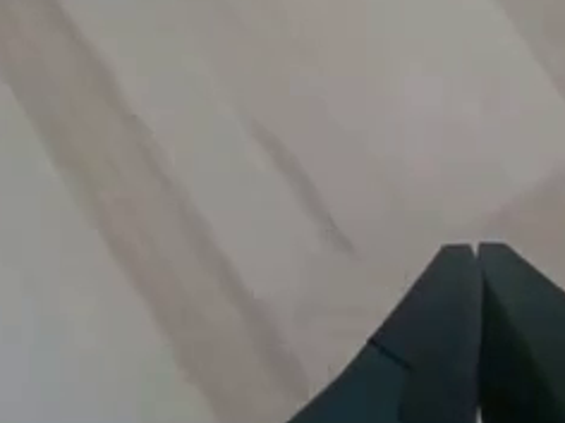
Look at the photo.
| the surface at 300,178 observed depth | 200 mm |
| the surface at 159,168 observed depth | 208 mm |
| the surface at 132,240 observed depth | 209 mm |
